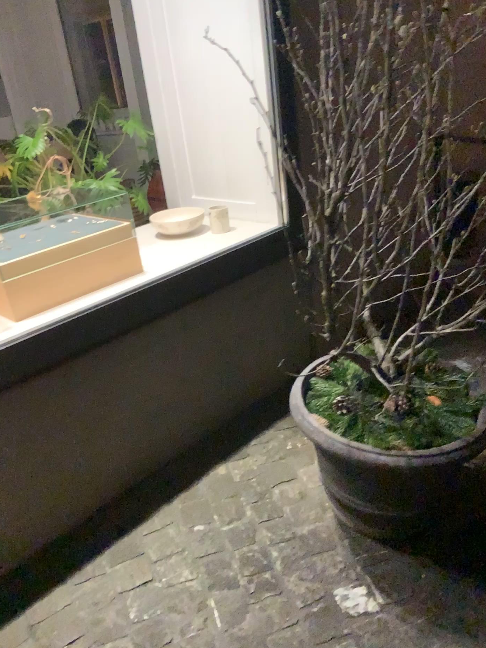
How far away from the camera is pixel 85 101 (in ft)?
7.16

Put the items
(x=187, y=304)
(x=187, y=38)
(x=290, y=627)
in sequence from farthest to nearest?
(x=187, y=38) > (x=187, y=304) > (x=290, y=627)

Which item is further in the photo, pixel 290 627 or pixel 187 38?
pixel 187 38

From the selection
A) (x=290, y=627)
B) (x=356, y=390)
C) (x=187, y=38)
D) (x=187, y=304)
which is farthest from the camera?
(x=187, y=38)

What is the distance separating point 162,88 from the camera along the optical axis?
254cm

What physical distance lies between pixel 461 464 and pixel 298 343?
41.6 inches

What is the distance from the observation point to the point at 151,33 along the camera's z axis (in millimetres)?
2474

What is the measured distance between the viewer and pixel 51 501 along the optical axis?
1.68 meters

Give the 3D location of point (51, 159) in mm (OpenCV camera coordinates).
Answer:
(-828, -711, 2426)

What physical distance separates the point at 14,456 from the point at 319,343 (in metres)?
1.28

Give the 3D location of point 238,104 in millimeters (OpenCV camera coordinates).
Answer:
(-20, -895, 2287)

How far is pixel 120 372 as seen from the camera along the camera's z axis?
1.77 m

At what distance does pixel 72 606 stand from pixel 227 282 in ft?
3.66

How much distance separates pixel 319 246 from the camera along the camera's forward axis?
1.64 meters

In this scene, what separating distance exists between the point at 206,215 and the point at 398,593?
63.6 inches

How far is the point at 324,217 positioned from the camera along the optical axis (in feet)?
5.48

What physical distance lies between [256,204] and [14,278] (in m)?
1.11

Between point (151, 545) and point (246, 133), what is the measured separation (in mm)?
1610

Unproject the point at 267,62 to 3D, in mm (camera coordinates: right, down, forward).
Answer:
(88, -954, 2045)

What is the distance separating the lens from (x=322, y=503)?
180 cm

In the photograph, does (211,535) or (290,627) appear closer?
(290,627)

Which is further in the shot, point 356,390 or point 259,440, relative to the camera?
point 259,440

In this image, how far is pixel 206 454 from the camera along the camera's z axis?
80.7 inches
